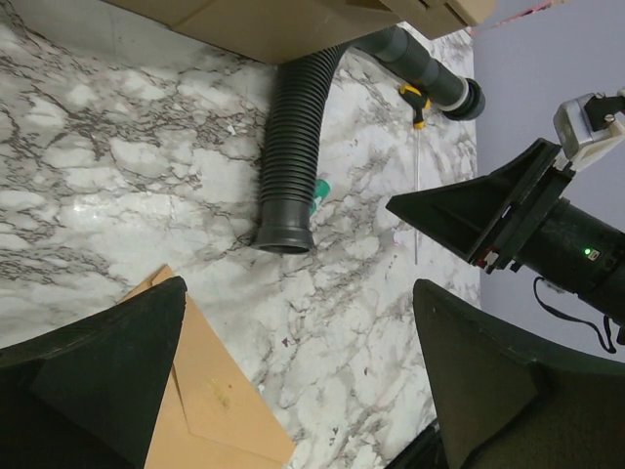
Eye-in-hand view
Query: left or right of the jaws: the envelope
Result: left
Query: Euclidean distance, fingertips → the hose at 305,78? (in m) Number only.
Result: 0.240
